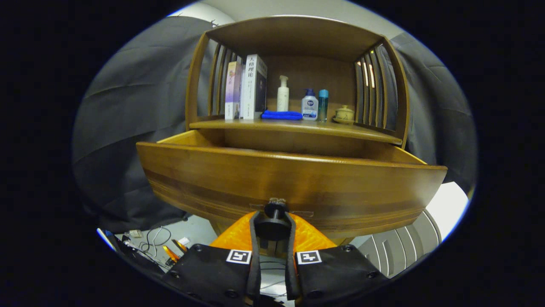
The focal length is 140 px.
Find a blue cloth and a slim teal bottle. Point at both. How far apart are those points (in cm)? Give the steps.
Blue cloth: pixel (269, 115), depth ≈ 43.1 cm
Slim teal bottle: pixel (322, 94), depth ≈ 44.1 cm
Offset in the image plane ≈ 22.1 cm
Depth offset = 44.1 − 43.1 = 1.0 cm
Total distance = √(offset in the image plane² + depth offset²) = √(22.1² + 1.0²) = 22.1 cm
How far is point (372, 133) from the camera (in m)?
0.259
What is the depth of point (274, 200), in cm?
15.6
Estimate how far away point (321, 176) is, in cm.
14.0
